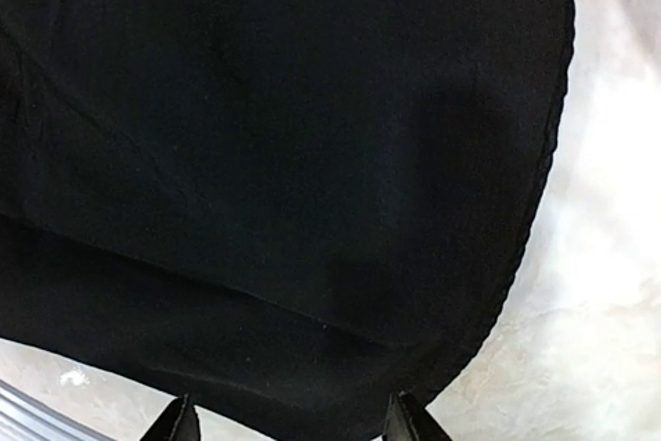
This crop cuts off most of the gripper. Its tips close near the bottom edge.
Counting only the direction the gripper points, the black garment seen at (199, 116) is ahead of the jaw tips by 0.150 m.
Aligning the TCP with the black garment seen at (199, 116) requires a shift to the left.
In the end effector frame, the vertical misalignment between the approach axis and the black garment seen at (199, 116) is 0.020 m up.
